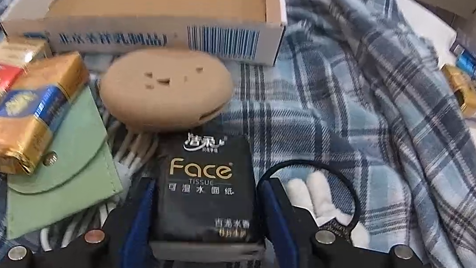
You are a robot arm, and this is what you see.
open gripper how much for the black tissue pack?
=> 0.040 meters
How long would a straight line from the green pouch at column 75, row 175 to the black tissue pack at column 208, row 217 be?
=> 0.070 meters
